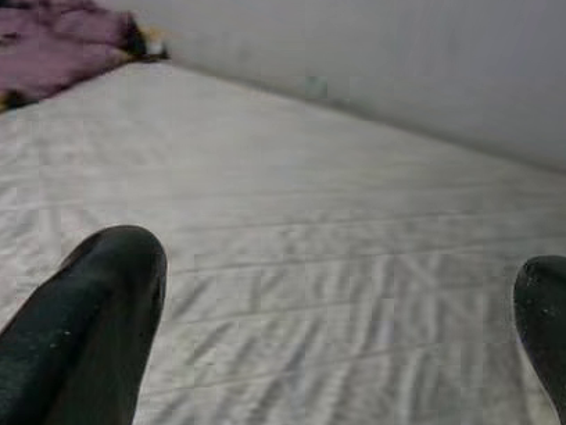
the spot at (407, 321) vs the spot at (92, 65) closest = spot at (407, 321)
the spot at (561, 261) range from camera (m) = 0.094
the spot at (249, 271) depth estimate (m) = 0.756
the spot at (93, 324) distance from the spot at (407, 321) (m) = 0.678
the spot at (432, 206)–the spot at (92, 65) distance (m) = 0.840
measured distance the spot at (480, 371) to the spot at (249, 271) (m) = 0.318
